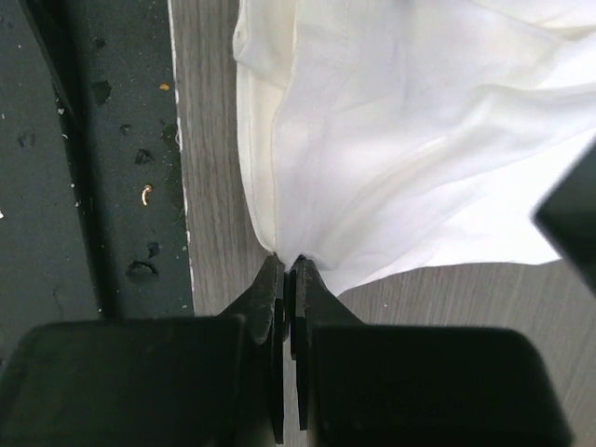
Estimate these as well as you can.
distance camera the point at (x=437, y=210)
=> 0.183 meters
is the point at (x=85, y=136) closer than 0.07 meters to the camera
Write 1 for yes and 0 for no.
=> 0
